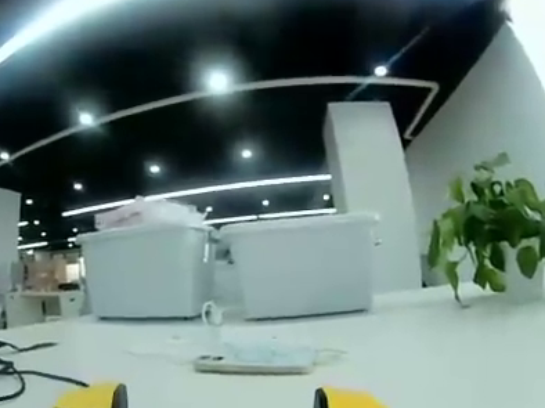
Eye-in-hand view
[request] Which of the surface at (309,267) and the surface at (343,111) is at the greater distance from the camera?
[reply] The surface at (343,111).
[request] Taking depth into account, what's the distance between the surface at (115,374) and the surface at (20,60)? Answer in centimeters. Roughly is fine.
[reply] 323 cm.
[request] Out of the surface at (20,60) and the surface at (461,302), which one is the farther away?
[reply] The surface at (20,60).
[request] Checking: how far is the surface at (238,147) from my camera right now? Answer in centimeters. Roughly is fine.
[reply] 447 cm.
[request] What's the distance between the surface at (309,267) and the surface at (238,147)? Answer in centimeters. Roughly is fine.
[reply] 396 cm.
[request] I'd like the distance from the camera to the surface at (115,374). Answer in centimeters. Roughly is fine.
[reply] 28 cm.
